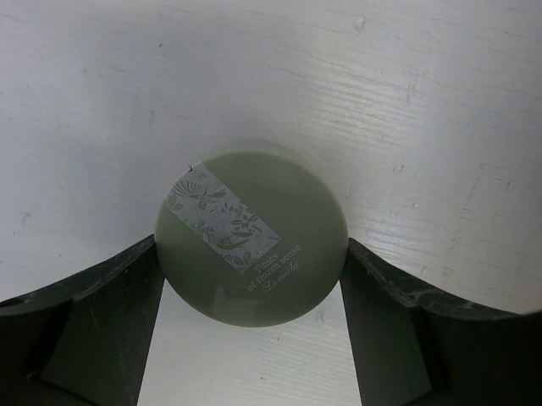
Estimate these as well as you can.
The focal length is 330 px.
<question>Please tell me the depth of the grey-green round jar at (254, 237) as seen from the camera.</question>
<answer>About 127 millimetres from the camera.</answer>
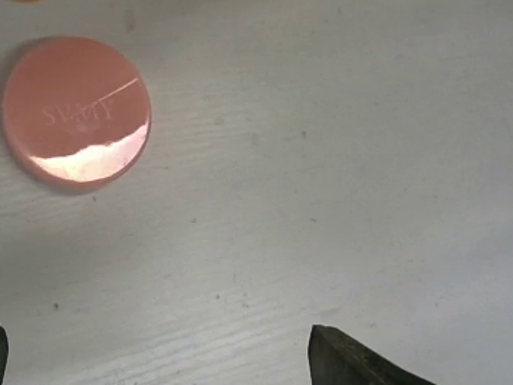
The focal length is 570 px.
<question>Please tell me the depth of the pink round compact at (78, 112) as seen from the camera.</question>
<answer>About 207 millimetres from the camera.</answer>
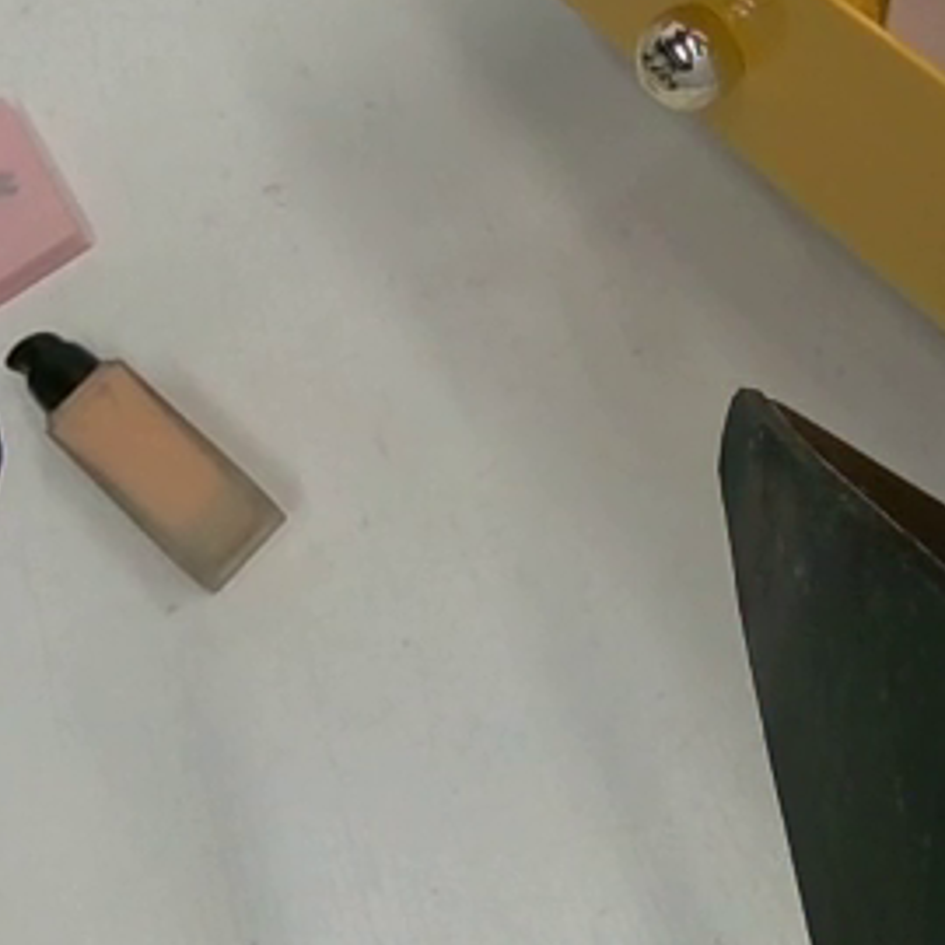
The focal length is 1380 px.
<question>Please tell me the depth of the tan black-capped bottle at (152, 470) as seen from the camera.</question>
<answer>About 396 millimetres from the camera.</answer>
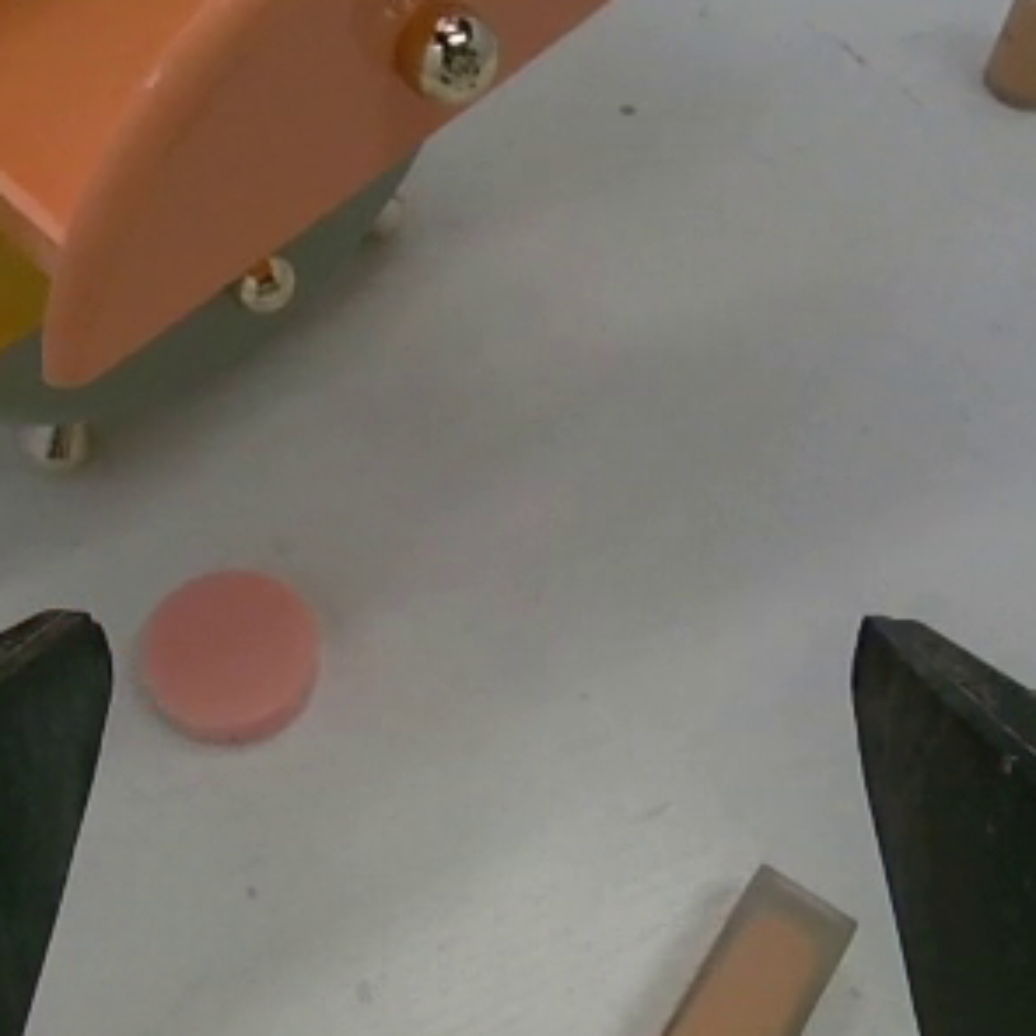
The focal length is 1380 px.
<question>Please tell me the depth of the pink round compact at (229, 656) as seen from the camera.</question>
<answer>About 435 millimetres from the camera.</answer>
